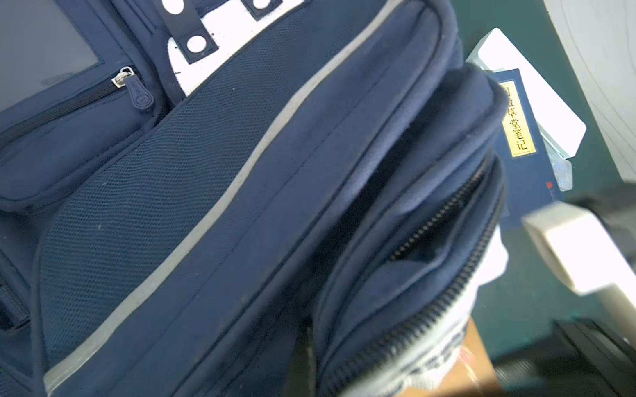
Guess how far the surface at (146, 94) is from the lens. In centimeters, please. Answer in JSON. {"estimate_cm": 21.2}
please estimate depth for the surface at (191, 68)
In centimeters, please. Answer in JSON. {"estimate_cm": 21.1}
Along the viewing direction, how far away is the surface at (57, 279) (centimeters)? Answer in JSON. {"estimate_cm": 15.3}
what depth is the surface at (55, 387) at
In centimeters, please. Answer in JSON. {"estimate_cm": 13.0}
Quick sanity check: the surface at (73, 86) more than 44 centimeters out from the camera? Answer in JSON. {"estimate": false}
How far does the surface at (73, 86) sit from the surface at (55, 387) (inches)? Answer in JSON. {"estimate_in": 7.5}
